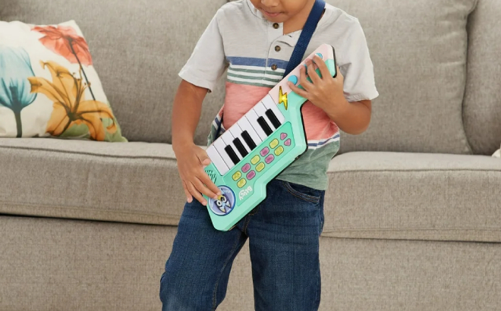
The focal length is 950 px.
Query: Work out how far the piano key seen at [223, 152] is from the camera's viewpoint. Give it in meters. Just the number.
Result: 1.851
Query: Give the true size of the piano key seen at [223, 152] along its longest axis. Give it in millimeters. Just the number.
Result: 63
